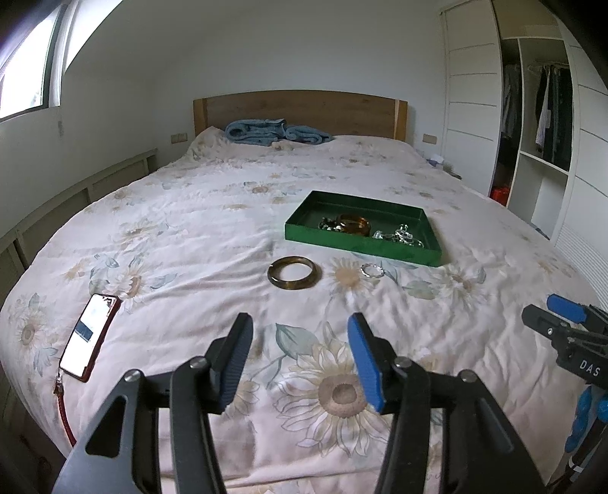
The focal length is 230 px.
Looking at the surface at (322,210) and the surface at (252,426), the one further back is the surface at (322,210).
Looking at the surface at (451,310) and the surface at (418,99), the one further back is the surface at (418,99).
Looking at the surface at (313,396) and the surface at (220,141), the one further back is the surface at (220,141).
Measured from the camera, the surface at (308,83) is 157cm away.
As the crow flies, the surface at (220,141) to the surface at (418,99) is 180cm.
